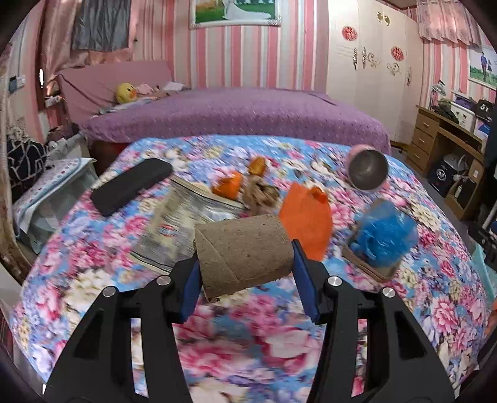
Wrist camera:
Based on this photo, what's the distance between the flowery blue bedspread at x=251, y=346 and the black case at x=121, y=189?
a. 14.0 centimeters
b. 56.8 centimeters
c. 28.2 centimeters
c.
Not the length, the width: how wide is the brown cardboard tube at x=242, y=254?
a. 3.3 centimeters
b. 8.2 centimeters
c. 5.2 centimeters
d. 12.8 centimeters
c.
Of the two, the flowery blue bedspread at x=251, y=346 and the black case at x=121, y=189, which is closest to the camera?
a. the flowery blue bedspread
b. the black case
a.
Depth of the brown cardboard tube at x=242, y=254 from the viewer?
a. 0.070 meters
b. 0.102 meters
b.
